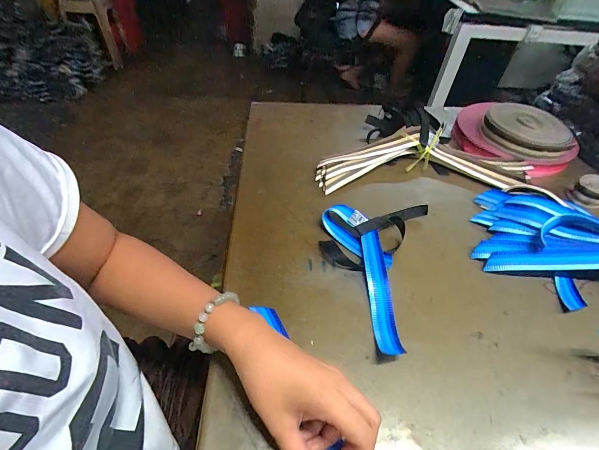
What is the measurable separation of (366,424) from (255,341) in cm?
10.4

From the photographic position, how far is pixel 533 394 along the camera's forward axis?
30.2cm

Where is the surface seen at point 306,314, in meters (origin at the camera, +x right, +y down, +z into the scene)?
(0.008, 0.100, 0.354)

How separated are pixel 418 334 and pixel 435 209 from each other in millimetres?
205

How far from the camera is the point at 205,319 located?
0.28 metres

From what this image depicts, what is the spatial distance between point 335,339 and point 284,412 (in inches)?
4.23

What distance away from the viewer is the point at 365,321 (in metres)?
0.34

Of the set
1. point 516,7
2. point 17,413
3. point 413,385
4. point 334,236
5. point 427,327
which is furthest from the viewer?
point 516,7

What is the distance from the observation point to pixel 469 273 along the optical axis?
40.5 cm

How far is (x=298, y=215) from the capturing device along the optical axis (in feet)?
1.49

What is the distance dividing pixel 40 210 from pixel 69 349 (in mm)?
101

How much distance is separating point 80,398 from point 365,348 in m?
0.24

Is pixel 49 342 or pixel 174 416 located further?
pixel 174 416

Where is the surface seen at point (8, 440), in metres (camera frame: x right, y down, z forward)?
(-0.158, 0.117, 0.172)

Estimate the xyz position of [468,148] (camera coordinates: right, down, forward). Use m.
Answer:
(0.291, -0.132, 0.545)

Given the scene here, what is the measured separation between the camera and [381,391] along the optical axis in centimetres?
30.0

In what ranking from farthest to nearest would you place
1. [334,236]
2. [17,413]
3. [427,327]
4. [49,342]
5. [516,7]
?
[516,7] → [334,236] → [427,327] → [49,342] → [17,413]

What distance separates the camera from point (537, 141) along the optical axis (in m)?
0.52

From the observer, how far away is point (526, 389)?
306 mm

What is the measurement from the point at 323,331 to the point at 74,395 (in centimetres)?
21.9

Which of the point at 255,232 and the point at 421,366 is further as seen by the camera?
the point at 255,232

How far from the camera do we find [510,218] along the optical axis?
436mm

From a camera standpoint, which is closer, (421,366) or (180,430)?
(421,366)
